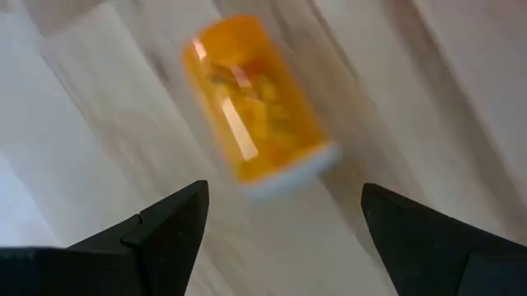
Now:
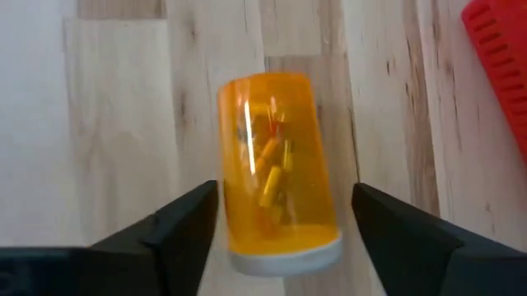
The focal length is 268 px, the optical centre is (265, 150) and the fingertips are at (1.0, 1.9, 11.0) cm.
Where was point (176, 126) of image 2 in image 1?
[162, 83]
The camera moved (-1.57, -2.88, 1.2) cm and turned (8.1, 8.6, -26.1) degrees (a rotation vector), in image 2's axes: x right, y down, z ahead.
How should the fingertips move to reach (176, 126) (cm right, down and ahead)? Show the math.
Match in image 1: (162, 83)
Lens distortion: small
Corrected for the turn = (162, 83) rotated by (-8.1, -8.6, 26.1) degrees = (153, 70)
Disparity in y = 70 - 126 = -56 px
Pixels from centre = 70 - 150 = -80 px
Depth = (focal length * move down - pixels from centre * move ahead) / disparity = (268 * (-2.88) - (-80) * 1.2) / (-56) = (-771.84 - (-96)) / (-56) = -675.84 / (-56) = 12.1 cm
Right of the camera = (x - centre x) * depth / focal length = (176 - 265) * 12.1 / 268 = -4.0 cm
Down from the camera = (y - centre y) * depth / focal length = (126 - 150) * 12.1 / 268 = -1.1 cm
Offset = (right, down, depth) - fingertips = (-4.0, -1.1, 12.1) - (1.0, 1.9, 11.0) = (-5.0, -3.0, 1.1) cm
Between the fingers? no
